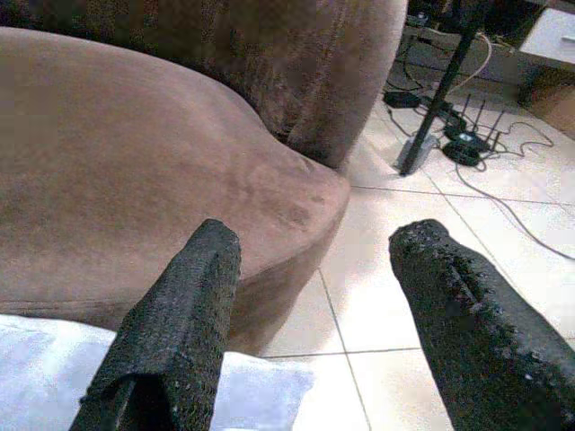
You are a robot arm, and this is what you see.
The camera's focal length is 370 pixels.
the depth at the spot at pixel (201, 248), in cm? Format: JSON

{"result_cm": 8.5}

the camera and the spot at pixel (124, 46) less than 41 cm apart? Format: JSON

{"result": false}

Camera distance of the spot at pixel (257, 235), in cm? Format: JSON

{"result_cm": 36.6}

Distance between the spot at pixel (129, 161) and the spot at pixel (69, 376) please
(Unit: cm) Format: JSON

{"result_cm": 20.0}

Which of these two is further from the camera: the spot at pixel (41, 97), the spot at pixel (69, 376)? Format: JSON

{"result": "spot at pixel (41, 97)"}

which of the spot at pixel (129, 161) and the spot at pixel (252, 171) does the camera see from farther away
Format: JSON

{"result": "spot at pixel (252, 171)"}

Kindly provide the distance between the spot at pixel (41, 97) and the spot at pixel (257, 235). (Unit: cm) Format: JSON

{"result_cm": 28.2}

